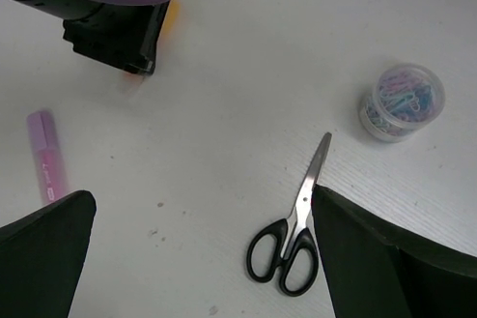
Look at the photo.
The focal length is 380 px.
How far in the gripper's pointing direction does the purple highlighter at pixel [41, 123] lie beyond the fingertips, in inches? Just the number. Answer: 7.3
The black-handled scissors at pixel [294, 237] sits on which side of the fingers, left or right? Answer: right
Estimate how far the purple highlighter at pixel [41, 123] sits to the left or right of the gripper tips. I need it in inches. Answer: 6.7 to the left
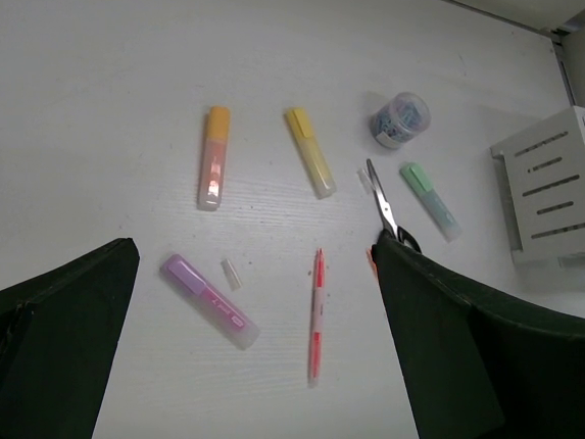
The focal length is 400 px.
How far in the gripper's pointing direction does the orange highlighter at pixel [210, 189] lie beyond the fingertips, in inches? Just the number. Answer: 7.8
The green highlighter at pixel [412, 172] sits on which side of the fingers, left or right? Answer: right
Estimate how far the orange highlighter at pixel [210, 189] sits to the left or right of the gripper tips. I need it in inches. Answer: 2.3 to the left
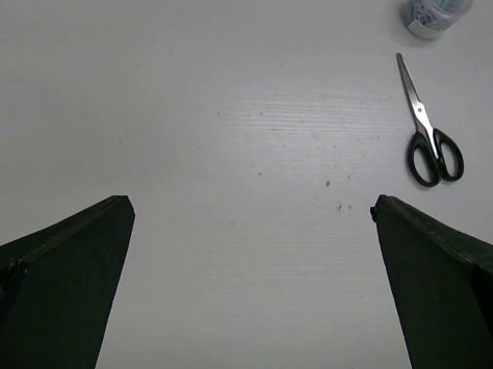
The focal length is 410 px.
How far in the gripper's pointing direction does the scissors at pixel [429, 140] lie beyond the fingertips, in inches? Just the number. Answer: 8.4
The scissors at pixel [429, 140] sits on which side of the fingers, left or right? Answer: right
